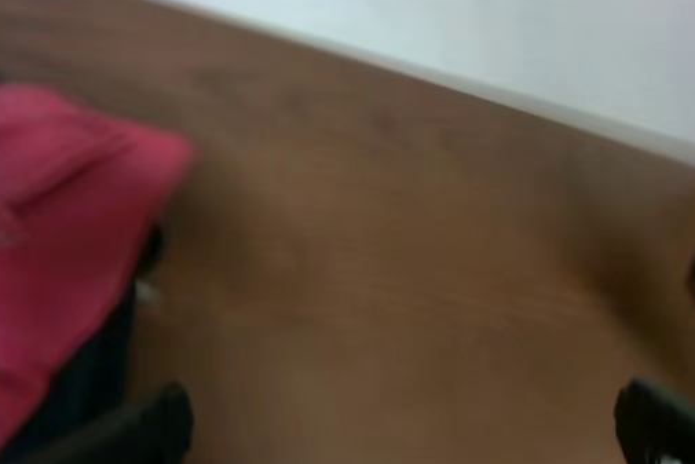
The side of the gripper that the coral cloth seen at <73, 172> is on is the left.
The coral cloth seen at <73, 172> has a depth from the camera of 23 cm.
